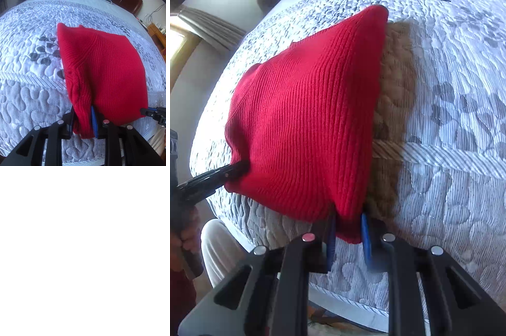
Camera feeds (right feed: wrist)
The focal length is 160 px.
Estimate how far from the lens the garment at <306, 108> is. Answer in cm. 12.3 cm.
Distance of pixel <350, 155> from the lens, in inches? 4.1 in.
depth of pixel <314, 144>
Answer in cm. 12.3 cm.
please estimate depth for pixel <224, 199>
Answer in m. 0.243 m.
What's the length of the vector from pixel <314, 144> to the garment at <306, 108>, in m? 0.031 m.
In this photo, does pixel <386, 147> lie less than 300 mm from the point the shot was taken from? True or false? True.
